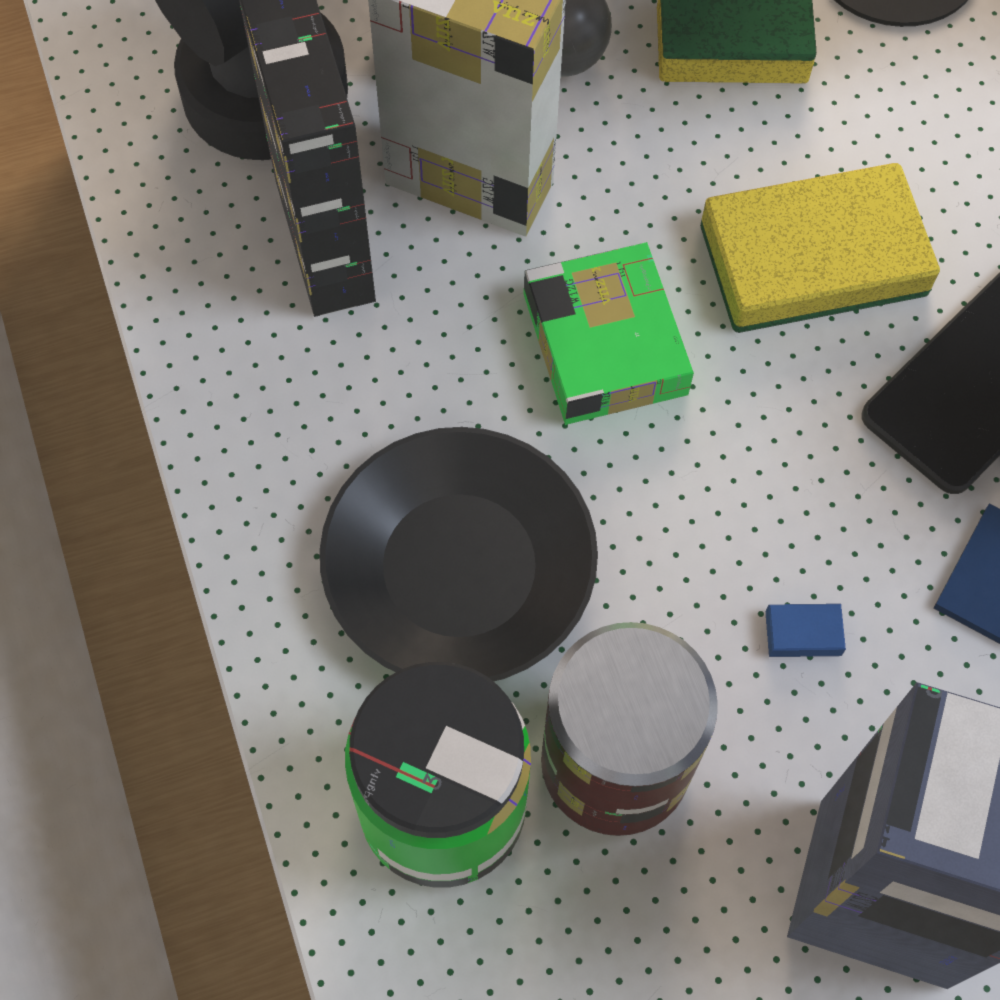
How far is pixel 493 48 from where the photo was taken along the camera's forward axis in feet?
2.659

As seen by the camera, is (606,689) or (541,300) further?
(541,300)

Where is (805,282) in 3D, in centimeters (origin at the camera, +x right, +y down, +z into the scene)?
(16.5, -11.8, 91.0)

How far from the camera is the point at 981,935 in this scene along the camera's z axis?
0.676 metres

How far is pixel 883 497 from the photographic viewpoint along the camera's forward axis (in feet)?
2.918

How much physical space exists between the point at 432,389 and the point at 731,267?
0.576 ft

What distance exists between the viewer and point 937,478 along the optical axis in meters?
0.886

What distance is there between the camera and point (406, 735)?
717mm

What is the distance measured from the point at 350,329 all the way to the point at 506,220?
0.108 metres

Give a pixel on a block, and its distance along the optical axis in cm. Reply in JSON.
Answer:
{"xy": [805, 630], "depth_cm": 84.7}

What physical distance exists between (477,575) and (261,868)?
0.644 metres

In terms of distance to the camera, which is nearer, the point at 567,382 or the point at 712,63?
the point at 567,382

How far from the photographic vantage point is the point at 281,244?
0.947 m

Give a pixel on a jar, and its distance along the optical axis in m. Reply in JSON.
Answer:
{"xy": [439, 773], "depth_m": 0.711}

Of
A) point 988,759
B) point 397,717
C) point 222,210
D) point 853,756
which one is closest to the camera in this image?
point 988,759

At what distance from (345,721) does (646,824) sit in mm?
158

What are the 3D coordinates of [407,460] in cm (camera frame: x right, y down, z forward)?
(-4.8, -2.1, 87.7)

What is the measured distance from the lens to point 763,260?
91.5 cm

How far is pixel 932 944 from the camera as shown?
0.717 meters
